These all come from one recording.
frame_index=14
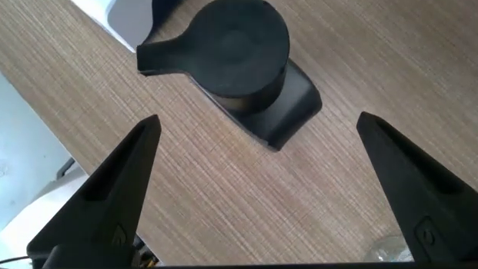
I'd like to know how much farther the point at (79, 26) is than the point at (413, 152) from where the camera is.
0.14 m
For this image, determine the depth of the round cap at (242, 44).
0.07 m
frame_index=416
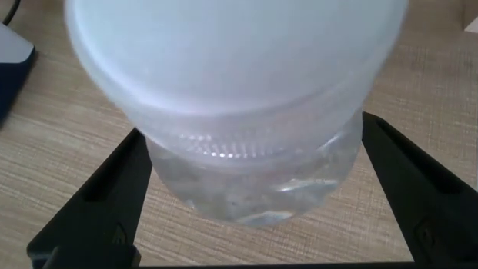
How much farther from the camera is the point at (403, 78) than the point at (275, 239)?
0.04 m
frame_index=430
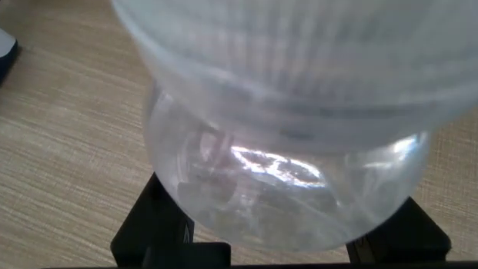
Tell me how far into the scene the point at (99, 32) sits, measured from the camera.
0.27 m
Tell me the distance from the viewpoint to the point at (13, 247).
0.19 m
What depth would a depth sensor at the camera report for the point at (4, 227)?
0.20 m
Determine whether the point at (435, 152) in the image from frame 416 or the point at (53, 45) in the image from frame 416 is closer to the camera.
The point at (435, 152) in the image from frame 416
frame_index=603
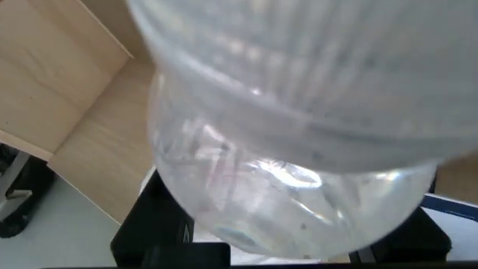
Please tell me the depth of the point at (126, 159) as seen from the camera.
0.50 m
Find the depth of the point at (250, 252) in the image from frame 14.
0.20 m
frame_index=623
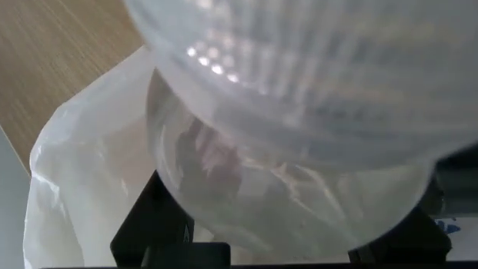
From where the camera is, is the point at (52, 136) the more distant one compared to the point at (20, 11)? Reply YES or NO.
NO
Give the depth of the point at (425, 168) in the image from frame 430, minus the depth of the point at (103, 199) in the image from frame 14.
0.12 m
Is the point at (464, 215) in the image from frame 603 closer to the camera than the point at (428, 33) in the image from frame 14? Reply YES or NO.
NO
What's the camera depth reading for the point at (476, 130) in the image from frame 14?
0.18 m
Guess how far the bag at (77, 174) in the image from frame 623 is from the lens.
0.13 m
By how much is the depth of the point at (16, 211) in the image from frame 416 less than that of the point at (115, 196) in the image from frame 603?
0.23 m
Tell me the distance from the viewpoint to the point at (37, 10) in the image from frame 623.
0.32 m
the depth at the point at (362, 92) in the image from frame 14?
0.20 m
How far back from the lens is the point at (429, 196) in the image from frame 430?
0.19 m
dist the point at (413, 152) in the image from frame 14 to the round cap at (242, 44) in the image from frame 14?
0.07 m
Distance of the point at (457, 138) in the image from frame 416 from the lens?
0.21 m
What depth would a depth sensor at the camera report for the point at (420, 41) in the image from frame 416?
0.24 m
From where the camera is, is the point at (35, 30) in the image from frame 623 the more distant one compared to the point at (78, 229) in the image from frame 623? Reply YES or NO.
YES
